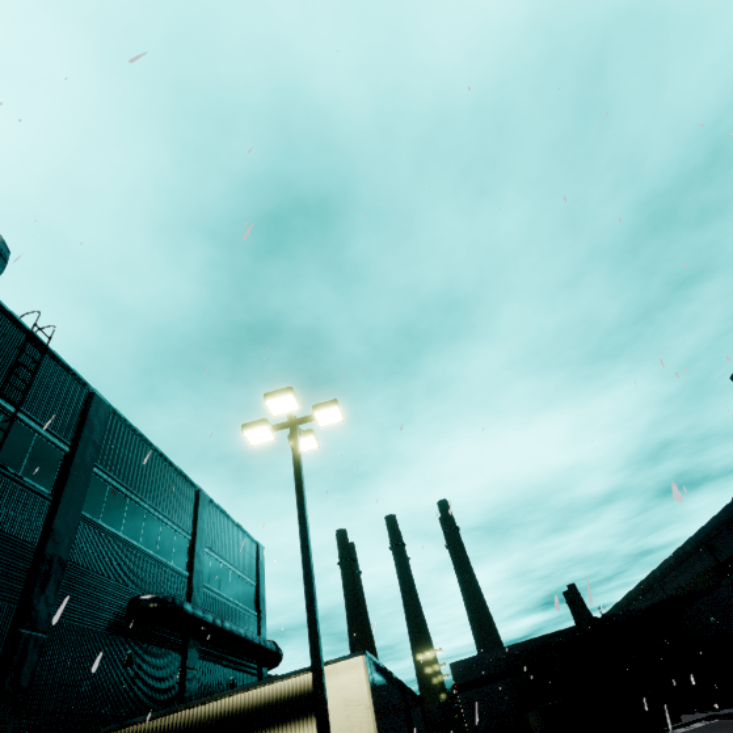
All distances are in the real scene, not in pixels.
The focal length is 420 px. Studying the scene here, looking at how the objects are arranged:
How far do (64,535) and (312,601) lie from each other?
897 cm

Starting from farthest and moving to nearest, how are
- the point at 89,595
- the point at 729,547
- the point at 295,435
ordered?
1. the point at 729,547
2. the point at 89,595
3. the point at 295,435

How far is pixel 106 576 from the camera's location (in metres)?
13.9

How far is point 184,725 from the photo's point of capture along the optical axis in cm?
860

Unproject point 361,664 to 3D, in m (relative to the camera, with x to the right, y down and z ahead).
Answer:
(-0.08, 6.05, 8.50)

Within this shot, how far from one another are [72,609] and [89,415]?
5.93 m

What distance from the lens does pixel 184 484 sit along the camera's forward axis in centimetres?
2033

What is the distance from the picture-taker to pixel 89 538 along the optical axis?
13594 millimetres

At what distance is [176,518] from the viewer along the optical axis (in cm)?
1883

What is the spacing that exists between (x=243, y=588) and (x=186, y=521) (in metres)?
6.99

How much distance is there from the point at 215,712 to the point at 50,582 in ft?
20.3

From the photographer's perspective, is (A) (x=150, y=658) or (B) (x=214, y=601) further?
(B) (x=214, y=601)

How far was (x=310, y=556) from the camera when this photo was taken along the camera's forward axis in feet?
27.2

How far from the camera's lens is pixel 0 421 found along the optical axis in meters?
11.8

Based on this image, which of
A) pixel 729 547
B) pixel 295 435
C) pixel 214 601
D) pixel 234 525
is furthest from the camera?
pixel 729 547

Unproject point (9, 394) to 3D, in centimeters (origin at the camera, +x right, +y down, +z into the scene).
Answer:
(-992, 80, 1217)

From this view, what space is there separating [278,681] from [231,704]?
41.7 inches

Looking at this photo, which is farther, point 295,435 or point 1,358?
point 1,358

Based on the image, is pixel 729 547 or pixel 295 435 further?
pixel 729 547

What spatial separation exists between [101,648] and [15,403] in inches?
302

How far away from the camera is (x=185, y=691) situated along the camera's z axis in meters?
15.8

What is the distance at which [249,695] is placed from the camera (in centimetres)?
871

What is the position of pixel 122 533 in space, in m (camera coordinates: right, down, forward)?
(-8.64, 5.98, 15.35)
